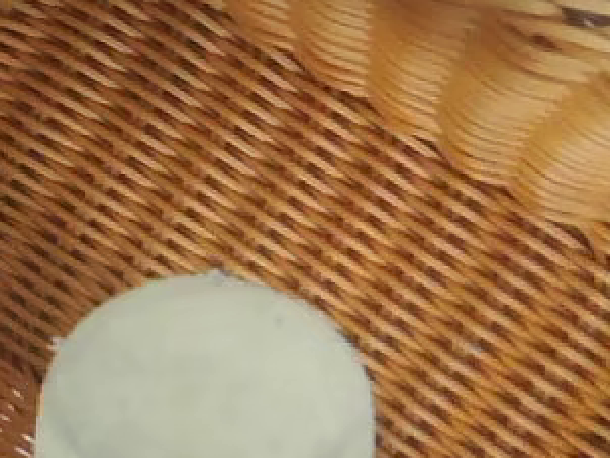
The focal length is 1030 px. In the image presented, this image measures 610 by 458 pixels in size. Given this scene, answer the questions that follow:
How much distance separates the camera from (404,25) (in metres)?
0.251

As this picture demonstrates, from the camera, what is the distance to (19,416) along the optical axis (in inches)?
11.69

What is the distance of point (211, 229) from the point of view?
304 millimetres

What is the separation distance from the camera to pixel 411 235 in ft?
0.988

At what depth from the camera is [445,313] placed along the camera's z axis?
30.0cm

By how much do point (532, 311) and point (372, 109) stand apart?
72mm

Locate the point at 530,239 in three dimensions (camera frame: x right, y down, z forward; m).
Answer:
(0.062, 0.003, 0.298)

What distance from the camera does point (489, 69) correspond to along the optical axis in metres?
0.247

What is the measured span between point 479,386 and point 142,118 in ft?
0.407

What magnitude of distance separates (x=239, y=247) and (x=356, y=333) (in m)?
0.042

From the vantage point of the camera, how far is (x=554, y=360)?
297mm

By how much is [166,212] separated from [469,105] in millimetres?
92

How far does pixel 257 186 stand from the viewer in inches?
11.99

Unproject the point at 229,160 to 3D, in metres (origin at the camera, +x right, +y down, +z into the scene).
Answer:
(-0.022, -0.020, 0.303)

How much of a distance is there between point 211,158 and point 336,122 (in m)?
0.038

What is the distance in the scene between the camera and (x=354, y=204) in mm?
302

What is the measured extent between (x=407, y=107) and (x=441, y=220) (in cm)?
3.4

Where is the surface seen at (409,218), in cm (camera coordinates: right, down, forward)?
(2.9, -0.3, 30.2)
